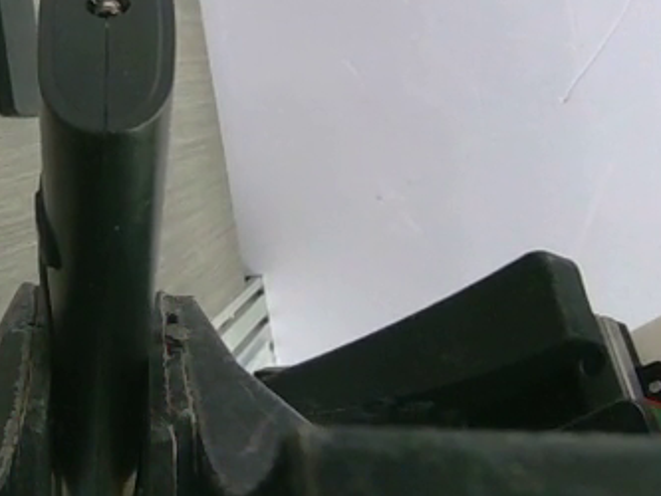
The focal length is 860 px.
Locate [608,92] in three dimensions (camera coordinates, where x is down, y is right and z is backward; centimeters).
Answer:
(-13.7, 23.3, -80.7)

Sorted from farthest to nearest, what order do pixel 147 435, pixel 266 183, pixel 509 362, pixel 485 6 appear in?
1. pixel 266 183
2. pixel 485 6
3. pixel 509 362
4. pixel 147 435

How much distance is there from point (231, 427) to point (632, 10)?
2.574 ft

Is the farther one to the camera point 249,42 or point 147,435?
point 249,42

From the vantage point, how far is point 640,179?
818 mm

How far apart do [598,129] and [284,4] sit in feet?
0.986

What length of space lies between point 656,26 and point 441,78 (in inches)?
6.92

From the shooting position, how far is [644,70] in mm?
800

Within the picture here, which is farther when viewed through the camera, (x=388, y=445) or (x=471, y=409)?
(x=471, y=409)

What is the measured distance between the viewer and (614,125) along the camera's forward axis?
2.664 ft

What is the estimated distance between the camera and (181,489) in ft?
0.239

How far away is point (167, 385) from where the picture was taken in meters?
0.097

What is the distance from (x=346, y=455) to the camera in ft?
0.123

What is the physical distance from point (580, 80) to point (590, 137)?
0.051 meters

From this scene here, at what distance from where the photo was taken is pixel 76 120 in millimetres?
78

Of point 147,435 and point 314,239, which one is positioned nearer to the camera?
point 147,435

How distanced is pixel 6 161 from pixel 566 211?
1.795ft

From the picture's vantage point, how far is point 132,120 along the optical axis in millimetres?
79

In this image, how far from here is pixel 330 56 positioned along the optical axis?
32.67 inches

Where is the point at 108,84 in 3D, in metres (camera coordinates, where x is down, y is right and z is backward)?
(-0.016, -0.022, -0.080)

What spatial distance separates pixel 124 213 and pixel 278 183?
0.776 meters

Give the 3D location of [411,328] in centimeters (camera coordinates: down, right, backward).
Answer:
(1.7, 1.6, -19.9)

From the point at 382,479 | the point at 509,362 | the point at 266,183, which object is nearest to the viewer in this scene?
the point at 382,479
